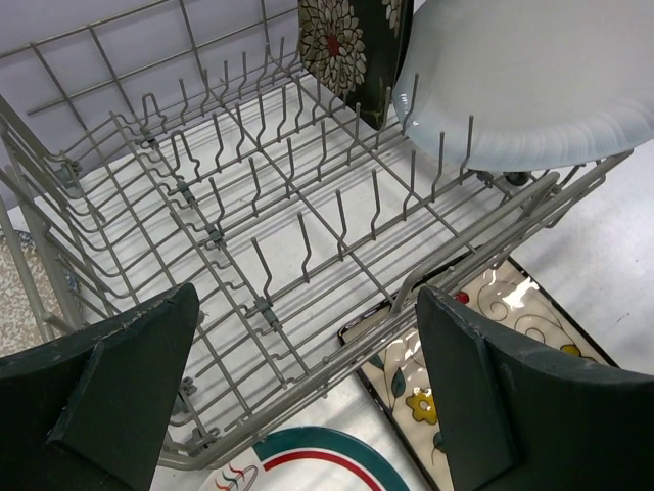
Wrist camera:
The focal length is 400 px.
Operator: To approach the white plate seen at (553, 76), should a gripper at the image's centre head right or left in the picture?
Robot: right
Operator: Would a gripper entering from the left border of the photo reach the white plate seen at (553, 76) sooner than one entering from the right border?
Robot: no
